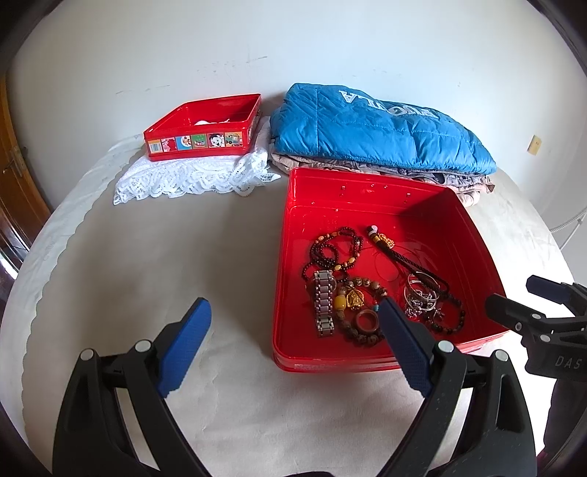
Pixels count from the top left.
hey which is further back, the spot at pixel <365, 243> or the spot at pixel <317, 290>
The more distant is the spot at pixel <365, 243>.
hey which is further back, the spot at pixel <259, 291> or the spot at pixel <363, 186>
The more distant is the spot at pixel <363, 186>.
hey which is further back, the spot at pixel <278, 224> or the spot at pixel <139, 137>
The more distant is the spot at pixel <139, 137>.
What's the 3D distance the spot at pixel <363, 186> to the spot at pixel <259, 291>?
7.7 inches
